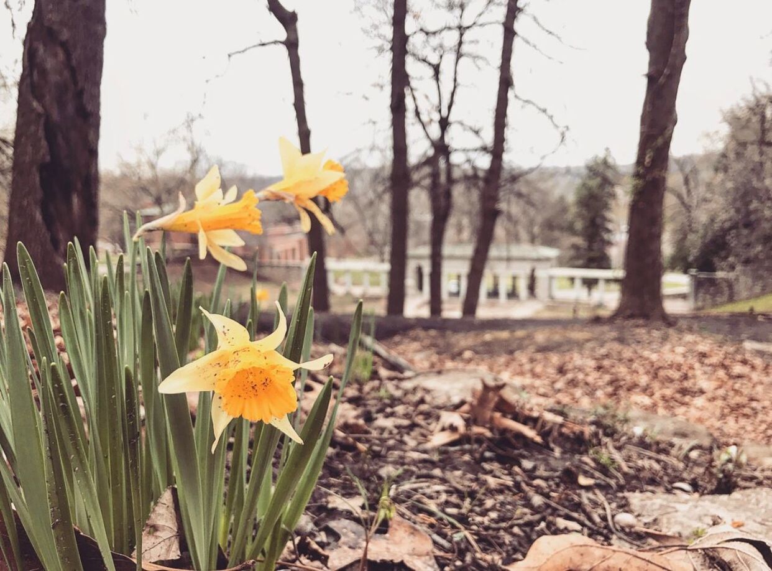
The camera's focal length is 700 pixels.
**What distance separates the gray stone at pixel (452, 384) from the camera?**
About 1700 mm.

